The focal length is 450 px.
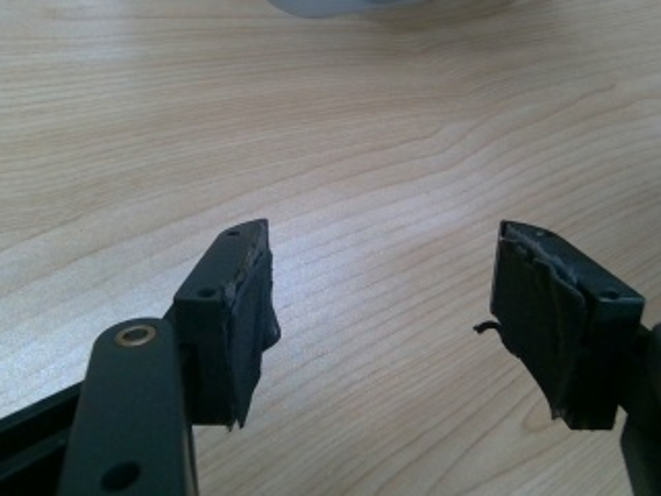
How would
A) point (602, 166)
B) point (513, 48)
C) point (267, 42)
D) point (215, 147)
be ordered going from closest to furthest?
1. point (215, 147)
2. point (267, 42)
3. point (602, 166)
4. point (513, 48)

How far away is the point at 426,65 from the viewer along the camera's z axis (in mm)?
237

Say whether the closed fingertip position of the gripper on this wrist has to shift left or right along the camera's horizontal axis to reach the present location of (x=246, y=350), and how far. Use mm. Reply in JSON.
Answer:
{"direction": "left", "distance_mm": 27}

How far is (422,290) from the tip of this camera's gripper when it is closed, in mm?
70

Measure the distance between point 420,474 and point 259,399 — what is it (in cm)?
5.8

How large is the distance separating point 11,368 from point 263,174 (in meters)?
0.10

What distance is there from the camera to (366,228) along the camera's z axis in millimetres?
180

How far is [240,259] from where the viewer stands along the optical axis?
82mm

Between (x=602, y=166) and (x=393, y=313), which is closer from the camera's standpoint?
(x=393, y=313)

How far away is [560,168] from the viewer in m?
0.23

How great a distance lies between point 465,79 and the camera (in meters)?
0.24

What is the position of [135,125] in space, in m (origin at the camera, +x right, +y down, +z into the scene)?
(-0.073, -0.046, 0.169)

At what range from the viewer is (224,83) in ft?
0.62

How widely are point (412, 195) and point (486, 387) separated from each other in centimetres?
8.4

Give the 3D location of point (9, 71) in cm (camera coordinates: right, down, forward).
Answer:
(-11.6, -6.4, 16.3)

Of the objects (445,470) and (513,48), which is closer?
(445,470)

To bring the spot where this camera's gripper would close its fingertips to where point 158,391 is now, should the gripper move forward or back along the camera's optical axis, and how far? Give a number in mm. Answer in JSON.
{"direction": "back", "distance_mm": 54}

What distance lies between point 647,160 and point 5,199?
1.049 feet

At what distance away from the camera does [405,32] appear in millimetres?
245

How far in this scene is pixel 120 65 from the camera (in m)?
0.18

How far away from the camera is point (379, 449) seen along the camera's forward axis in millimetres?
144

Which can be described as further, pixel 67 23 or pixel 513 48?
pixel 513 48

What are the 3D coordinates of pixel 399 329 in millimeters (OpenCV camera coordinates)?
(26, 30, 165)

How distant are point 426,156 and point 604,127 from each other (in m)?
0.14

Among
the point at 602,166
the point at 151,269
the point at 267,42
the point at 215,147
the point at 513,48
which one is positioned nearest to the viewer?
the point at 151,269

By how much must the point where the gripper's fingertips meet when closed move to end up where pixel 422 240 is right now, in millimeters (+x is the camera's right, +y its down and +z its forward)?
(26, -5, 75)
